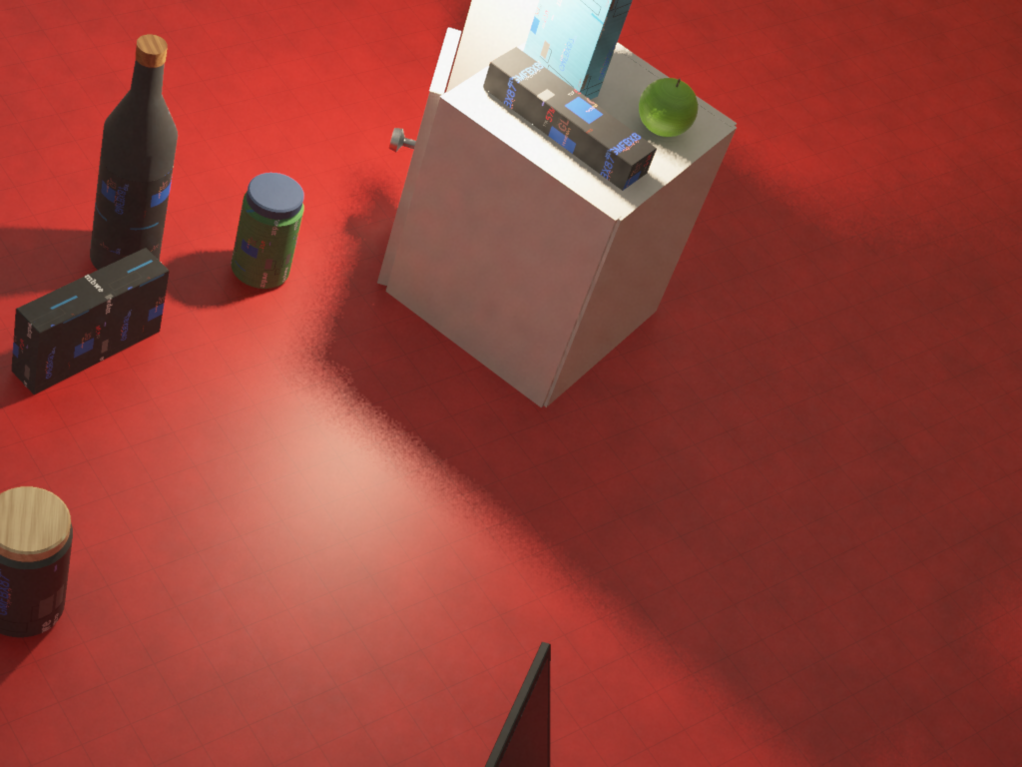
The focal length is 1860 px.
[request] camera to the jar at pixel (33,560) distance pls
[reply] 1.62 meters.
[request] How far back from the lens is pixel (851,657)?
[reply] 1.93 meters.
[request] How far is pixel (676,344) from the jar at pixel (33,560)?
[reply] 0.85 meters.
[request] what is distance between pixel (640,313) and the box at pixel (88,321)
[reply] 0.64 meters.
[request] Tell me the distance from the camera to pixel (136,161).
[reply] 1.90 meters.
[request] Checking: how far is the box at pixel (88,321) from my camera right now?
[reply] 1.88 meters.
